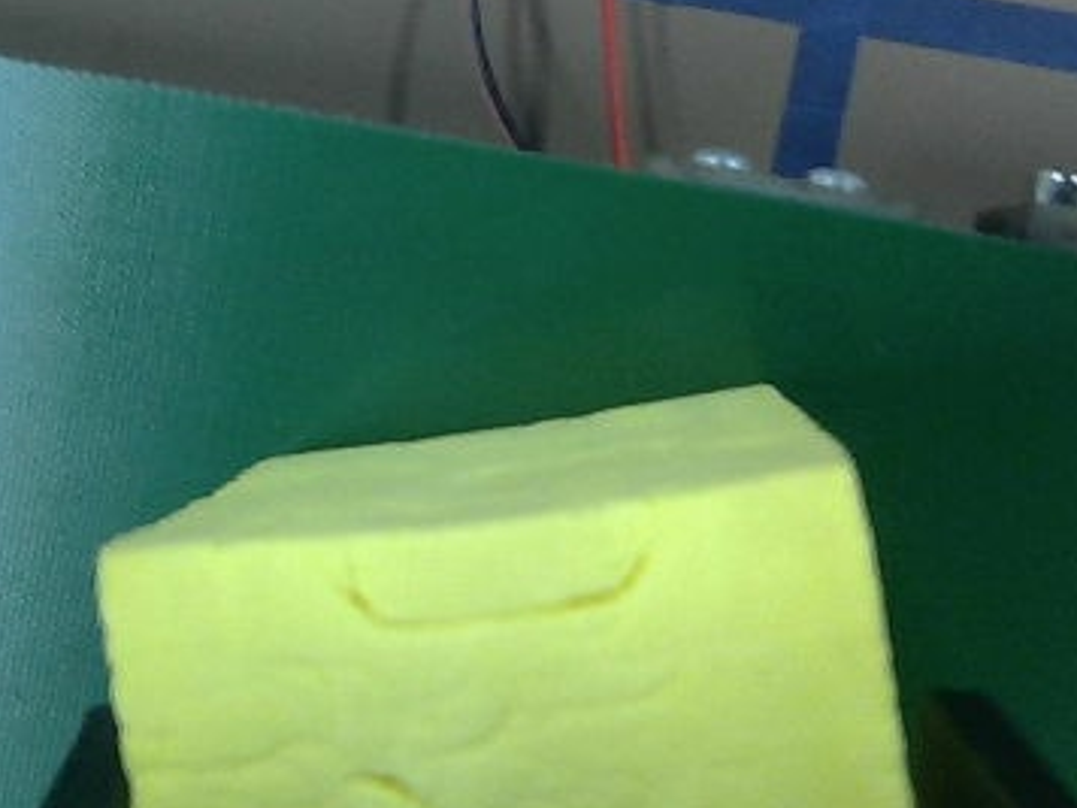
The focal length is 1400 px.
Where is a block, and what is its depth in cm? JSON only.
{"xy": [512, 694], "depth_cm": 13.3}
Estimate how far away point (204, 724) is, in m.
0.14
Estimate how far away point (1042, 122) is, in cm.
23.1
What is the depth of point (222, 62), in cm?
24.8
